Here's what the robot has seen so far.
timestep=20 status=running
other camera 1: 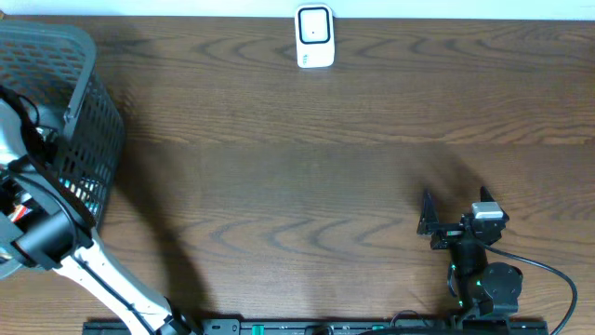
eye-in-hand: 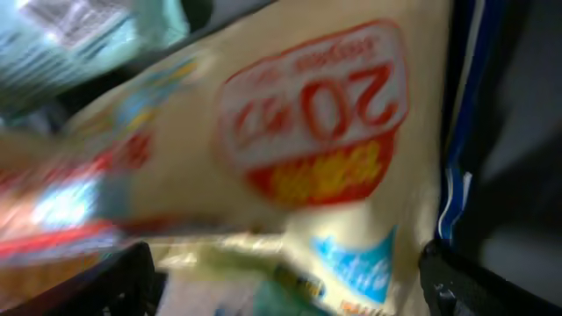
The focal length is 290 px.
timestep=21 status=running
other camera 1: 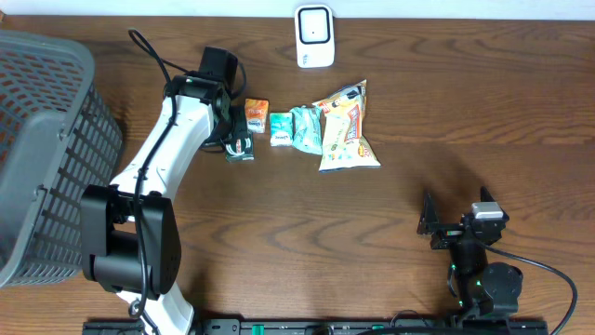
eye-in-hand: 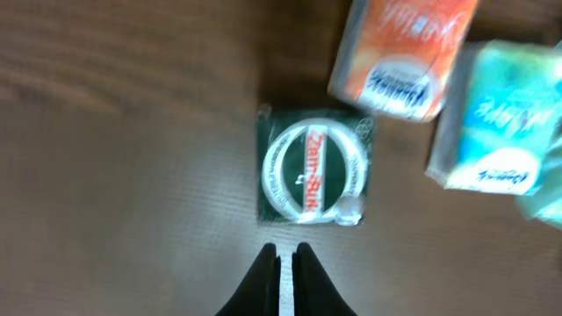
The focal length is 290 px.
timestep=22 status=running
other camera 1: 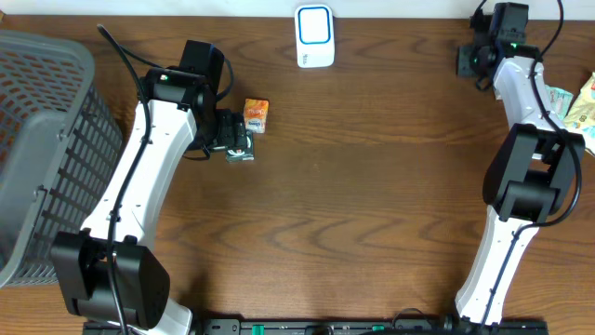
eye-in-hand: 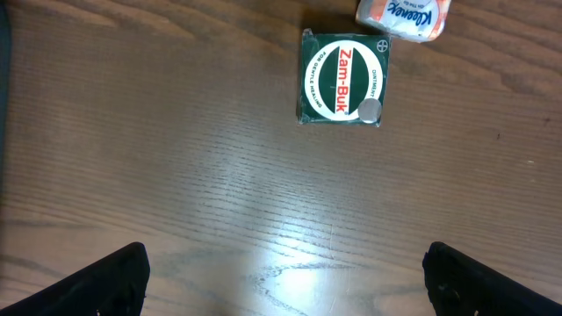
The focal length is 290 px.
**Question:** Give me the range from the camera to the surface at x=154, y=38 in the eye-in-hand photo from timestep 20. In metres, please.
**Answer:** The z-distance from the camera to the surface at x=154, y=38 in the eye-in-hand photo from timestep 20 is 0.098 metres.

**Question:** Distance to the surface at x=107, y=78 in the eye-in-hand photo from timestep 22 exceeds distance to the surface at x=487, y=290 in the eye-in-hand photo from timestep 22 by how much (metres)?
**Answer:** Relative to the surface at x=487, y=290 in the eye-in-hand photo from timestep 22, the surface at x=107, y=78 in the eye-in-hand photo from timestep 22 is further back by 0.166 metres.

